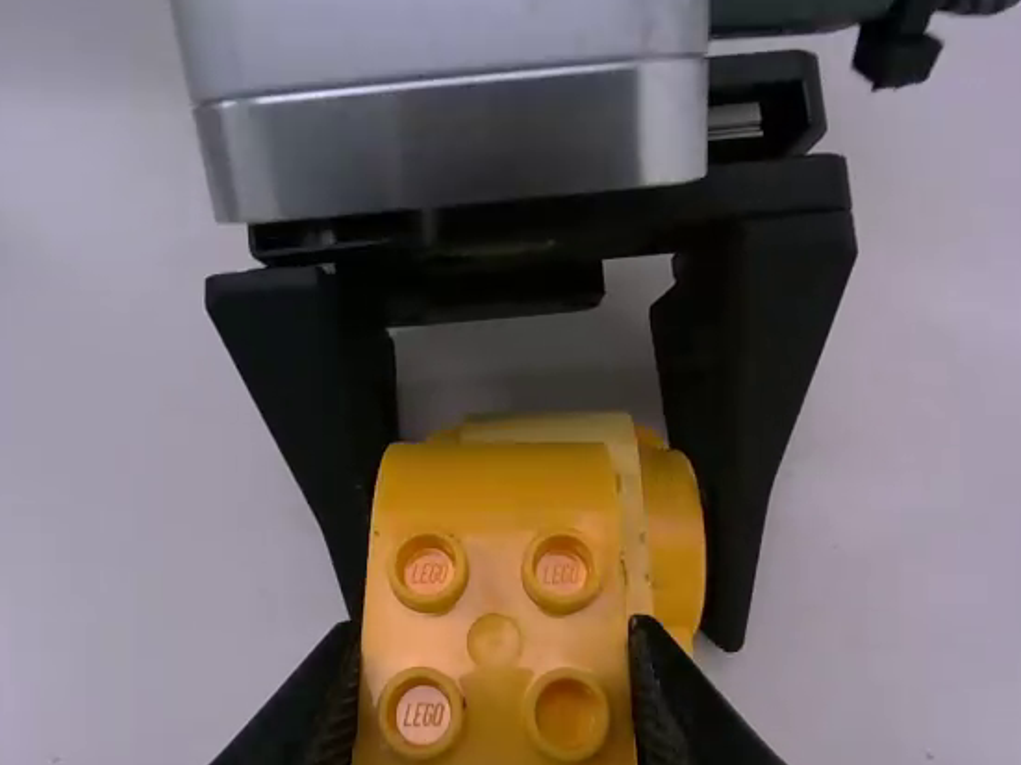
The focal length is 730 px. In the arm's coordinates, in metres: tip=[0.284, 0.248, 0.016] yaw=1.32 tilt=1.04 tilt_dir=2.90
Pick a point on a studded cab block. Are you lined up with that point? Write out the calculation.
Studded cab block: at (495, 641)
Where the gripper would land if it went straight down: (493, 660)
Gap right in the image ≈ 0.000 m
Gap up in the image ≈ 0.000 m
Image right, in the arm's axes = (cos(yaw), sin(yaw)) = (cos(1.32), sin(1.32)) = (0.248, 0.969)
Image up, in the arm's axes = (-sin(yaw), cos(yaw)) = (-0.969, 0.248)
Move = gap right · image right + gap up · image up = 0.000 · (0.248, 0.969) + 0.000 · (-0.969, 0.248) = (0.000, 0.000) m
Target = tip + move = (0.284, 0.248) + (0.000, 0.000) = (0.284, 0.248) m
Distance to move = √(0.000² + 0.000²) = 0.000 m
Lined up (within 0.02 m)? 0.000 < 0.02, so yes
